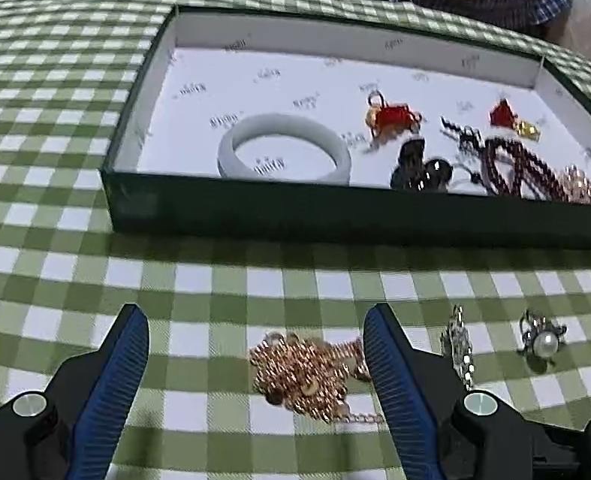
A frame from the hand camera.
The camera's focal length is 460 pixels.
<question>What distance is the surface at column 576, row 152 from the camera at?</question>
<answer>30.9 cm</answer>
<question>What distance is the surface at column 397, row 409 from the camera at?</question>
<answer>9.3 cm</answer>
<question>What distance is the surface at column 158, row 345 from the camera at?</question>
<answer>16.0 cm</answer>
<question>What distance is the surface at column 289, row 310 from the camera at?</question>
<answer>18.0 cm</answer>
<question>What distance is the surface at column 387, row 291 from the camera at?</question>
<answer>19.4 cm</answer>
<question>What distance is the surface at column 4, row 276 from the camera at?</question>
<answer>16.6 cm</answer>
